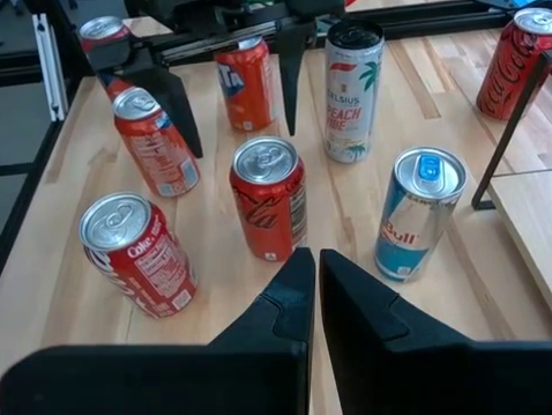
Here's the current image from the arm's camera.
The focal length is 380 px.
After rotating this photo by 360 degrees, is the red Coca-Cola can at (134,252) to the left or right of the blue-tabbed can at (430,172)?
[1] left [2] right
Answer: [1]
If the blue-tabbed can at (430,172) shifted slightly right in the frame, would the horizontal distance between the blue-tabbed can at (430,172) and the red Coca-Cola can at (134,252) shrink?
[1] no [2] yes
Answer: [1]
